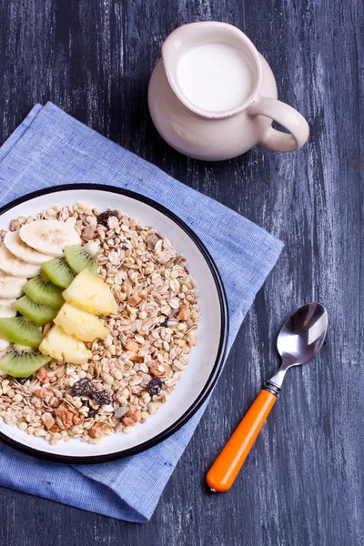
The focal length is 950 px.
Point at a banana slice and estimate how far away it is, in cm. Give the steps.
Position in the image: (49, 236)
Endpoints: (19, 234), (79, 237)
Size in pixels = √((79 - 19)² + (237 - 234)²) = 60 px
True size ≈ 4.5 cm
Depth = focal length × true size / size in pixels = 950 × 4.5 / 60 = 71.2 cm
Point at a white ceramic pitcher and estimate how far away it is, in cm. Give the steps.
Position in the image: (219, 123)
Endpoints: (157, 63), (296, 148)
Size in pixels = √((296 - 157)² + (148 - 63)²) = 163 px
True size ≈ 11.8 cm
Depth = focal length × true size / size in pixels = 950 × 11.8 / 163 = 68.8 cm
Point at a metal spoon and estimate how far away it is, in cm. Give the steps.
Position in the image: (255, 418)
Endpoints: (213, 490), (320, 305)
Size in pixels = √((320 - 213)² + (490 - 305)²) = 214 px
True size ≈ 16.6 cm
Depth = focal length × true size / size in pixels = 950 × 16.6 / 214 = 73.7 cm
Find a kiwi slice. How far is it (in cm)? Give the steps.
Position in the image: (35, 310)
Endpoints: (15, 302), (53, 318)
Size in pixels = √((53 - 15)² + (318 - 302)²) = 41 px
True size ≈ 3.0 cm
Depth = focal length × true size / size in pixels = 950 × 3.0 / 41 = 69.5 cm
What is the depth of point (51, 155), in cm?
75.0
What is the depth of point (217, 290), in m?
0.712
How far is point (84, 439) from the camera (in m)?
0.699
